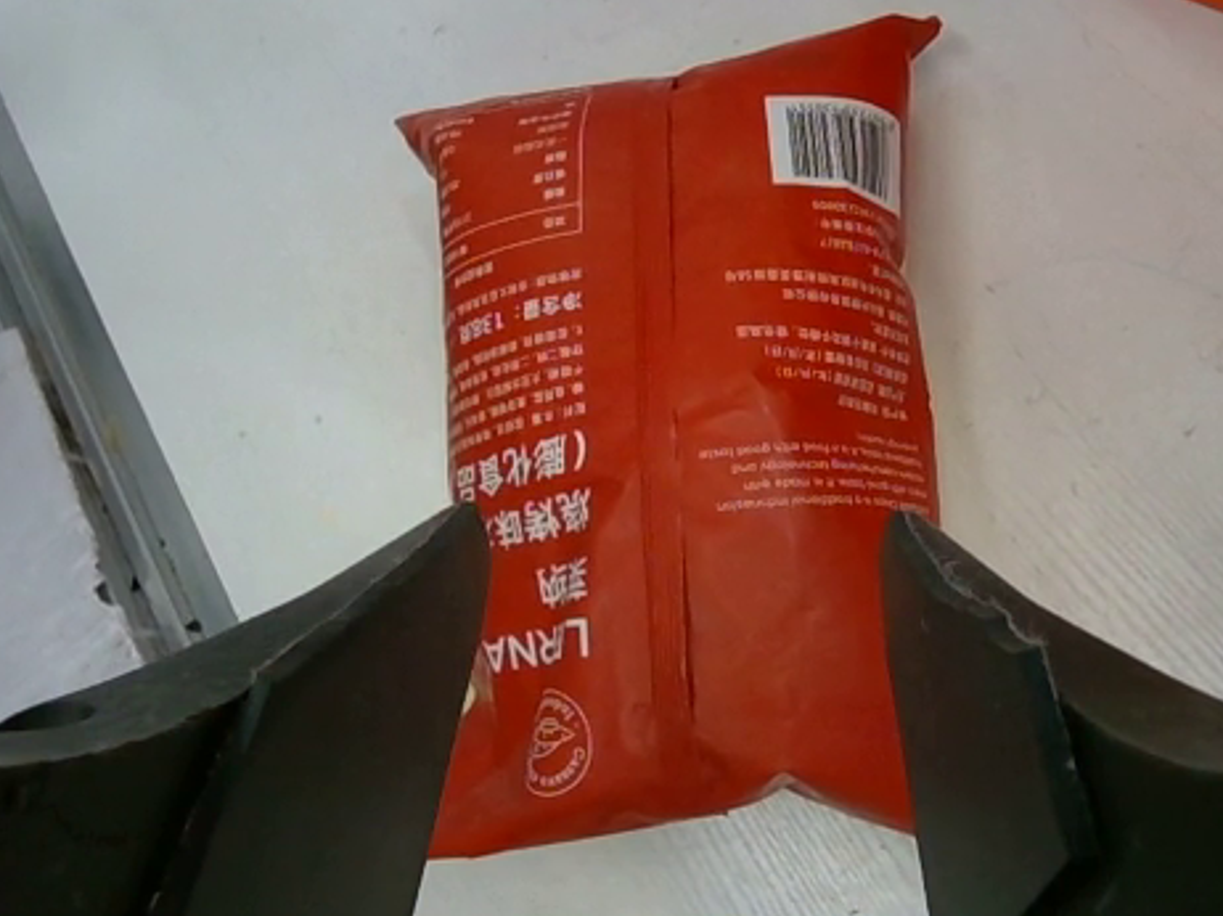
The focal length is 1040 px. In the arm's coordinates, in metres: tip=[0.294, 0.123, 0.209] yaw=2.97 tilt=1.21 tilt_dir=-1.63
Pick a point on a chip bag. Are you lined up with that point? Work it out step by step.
Chip bag: at (692, 411)
Going straight down, the gripper lands at: (828, 620)
Gap right in the image ≈ -0.033 m
Gap up in the image ≈ 0.053 m
Image right, in the arm's axes = (cos(yaw), sin(yaw)) = (cos(2.97), sin(2.97)) = (-0.985, 0.171)
Image up, in the arm's axes = (-sin(yaw), cos(yaw)) = (-0.171, -0.985)
Move = gap right · image right + gap up · image up = -0.033 · (-0.985, 0.171) + 0.053 · (-0.171, -0.985) = (0.023, -0.058) m
Target = tip + move = (0.294, 0.123) + (0.023, -0.058) = (0.317, 0.065) m
Distance to move = √(0.023² + (-0.058)²) = 0.062 m
Lined up (within 0.02 m)? 0.062 ≥ 0.02, so no
